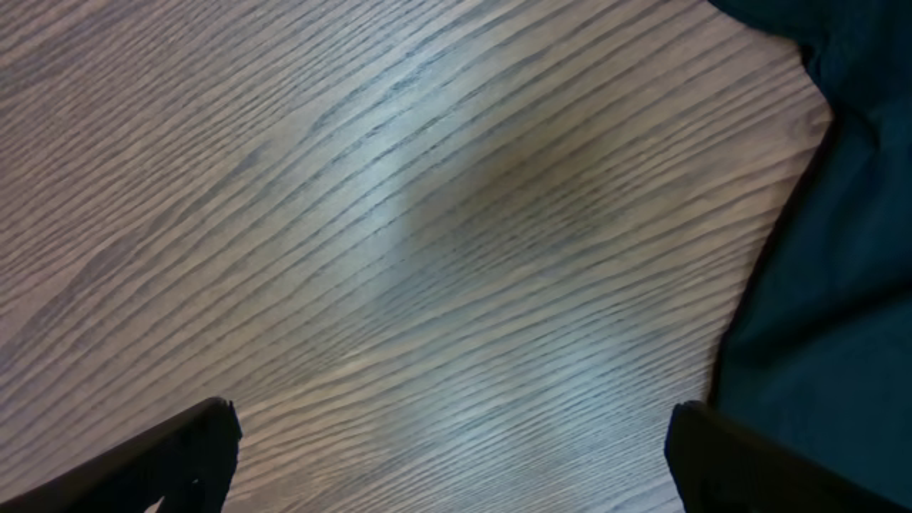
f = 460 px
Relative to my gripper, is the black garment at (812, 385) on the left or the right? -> right
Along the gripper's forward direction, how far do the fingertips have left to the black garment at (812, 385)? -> 5.2 inches
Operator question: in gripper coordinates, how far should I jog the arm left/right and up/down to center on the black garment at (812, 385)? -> right 7.9 inches; down 4.0 inches
